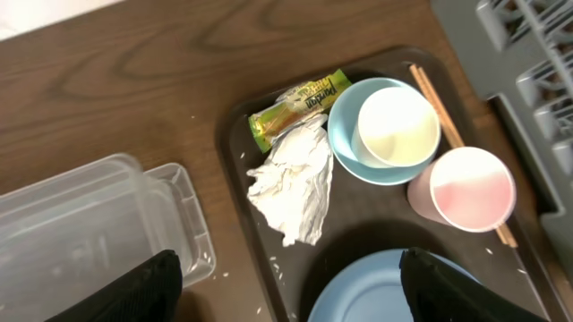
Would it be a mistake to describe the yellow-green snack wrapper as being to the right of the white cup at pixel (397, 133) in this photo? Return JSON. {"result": "yes"}
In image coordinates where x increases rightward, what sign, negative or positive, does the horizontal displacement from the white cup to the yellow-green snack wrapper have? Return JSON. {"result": "negative"}
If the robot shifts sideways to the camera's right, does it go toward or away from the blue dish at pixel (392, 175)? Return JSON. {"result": "toward"}
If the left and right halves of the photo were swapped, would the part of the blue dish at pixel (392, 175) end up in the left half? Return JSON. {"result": "yes"}
